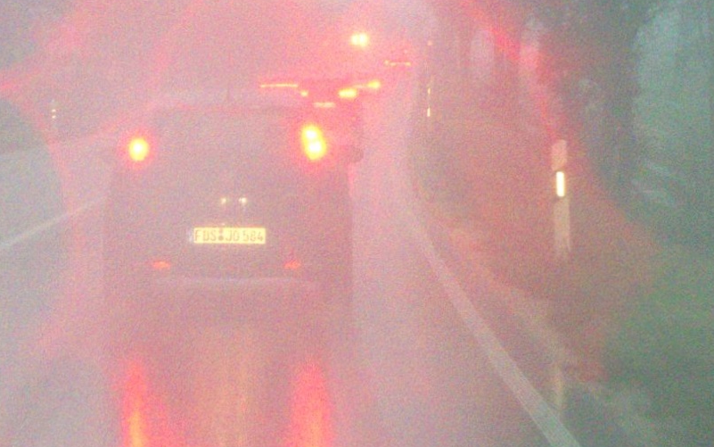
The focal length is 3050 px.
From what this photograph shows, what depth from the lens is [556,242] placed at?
2394cm

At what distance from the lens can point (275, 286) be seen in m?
19.1

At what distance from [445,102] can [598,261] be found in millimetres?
50137

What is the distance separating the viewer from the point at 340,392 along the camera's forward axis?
753 inches

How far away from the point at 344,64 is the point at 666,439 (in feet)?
188

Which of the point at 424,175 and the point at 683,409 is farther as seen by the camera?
the point at 424,175

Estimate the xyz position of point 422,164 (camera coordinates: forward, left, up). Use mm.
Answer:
(19327, -408, 368)

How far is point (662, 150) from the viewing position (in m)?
23.9

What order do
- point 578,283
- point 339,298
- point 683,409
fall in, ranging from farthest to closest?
point 578,283 > point 339,298 > point 683,409

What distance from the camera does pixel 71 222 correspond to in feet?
62.4

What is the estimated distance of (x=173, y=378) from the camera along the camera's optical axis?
1908 cm

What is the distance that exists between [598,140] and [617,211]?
0.57m

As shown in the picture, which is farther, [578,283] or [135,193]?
[578,283]

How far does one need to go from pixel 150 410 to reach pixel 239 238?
3.93ft

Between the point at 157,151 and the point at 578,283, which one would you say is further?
the point at 578,283

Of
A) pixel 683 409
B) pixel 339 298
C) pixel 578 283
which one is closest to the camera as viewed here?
pixel 683 409

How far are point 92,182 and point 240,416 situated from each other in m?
1.71

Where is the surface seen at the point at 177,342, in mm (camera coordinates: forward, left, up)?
(19044, 1117, -737)

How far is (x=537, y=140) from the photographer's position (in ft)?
78.5

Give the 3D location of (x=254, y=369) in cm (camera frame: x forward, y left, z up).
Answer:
(1903, 64, -90)

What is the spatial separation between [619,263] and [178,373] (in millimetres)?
5826

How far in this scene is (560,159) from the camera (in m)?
23.9

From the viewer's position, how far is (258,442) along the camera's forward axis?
62.6 ft
